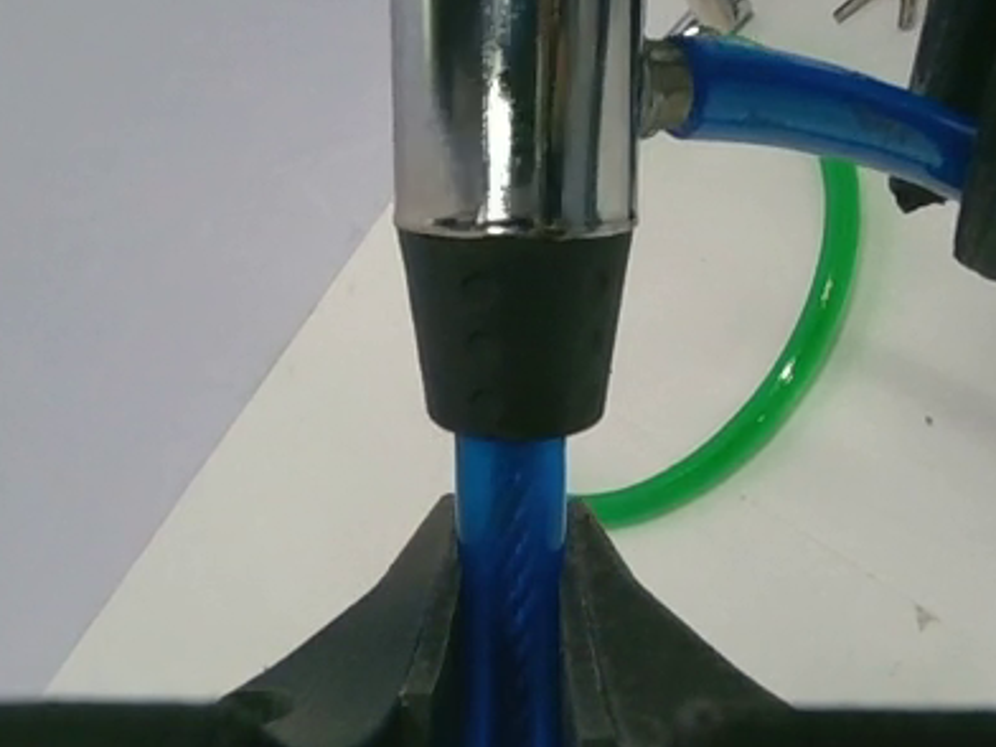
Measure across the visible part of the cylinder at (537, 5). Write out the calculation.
Real size ≈ 2.4 cm
Opposite edges: (392, 5), (641, 5)
Size in the image = 641 − 392 = 249 px
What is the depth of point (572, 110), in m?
0.092
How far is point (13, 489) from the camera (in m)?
0.550
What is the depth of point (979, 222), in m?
0.149
